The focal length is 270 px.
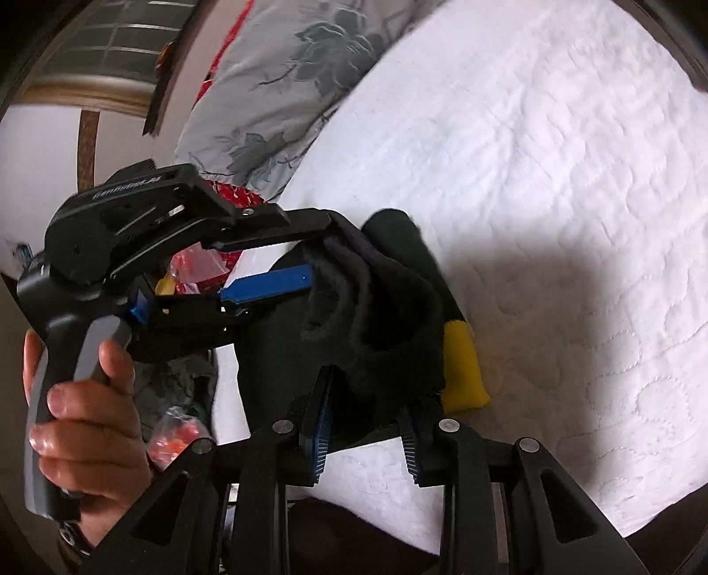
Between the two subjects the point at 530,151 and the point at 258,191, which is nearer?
the point at 530,151

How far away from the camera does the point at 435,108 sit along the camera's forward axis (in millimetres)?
169

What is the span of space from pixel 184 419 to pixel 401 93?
0.756 meters

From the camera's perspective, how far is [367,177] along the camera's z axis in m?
0.224

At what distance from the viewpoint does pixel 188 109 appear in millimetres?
555

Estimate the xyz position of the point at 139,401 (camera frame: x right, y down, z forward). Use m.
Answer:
(-0.664, 0.299, 0.575)

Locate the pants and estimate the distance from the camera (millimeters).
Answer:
[390,288], 117 millimeters

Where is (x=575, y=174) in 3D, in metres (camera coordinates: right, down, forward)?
(0.100, -0.059, 0.086)

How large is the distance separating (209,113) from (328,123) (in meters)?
0.222

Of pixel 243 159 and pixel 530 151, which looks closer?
pixel 530 151

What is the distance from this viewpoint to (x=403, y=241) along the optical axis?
0.490 ft

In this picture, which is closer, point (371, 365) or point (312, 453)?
point (312, 453)

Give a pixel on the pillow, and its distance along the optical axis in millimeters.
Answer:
(288, 89), 337 millimeters

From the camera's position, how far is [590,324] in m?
0.079

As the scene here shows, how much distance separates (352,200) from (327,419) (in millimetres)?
200

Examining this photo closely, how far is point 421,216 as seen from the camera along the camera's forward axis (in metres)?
0.163

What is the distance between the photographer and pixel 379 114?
23.7 cm

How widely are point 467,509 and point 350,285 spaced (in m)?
0.103

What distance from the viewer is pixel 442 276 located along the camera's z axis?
136mm
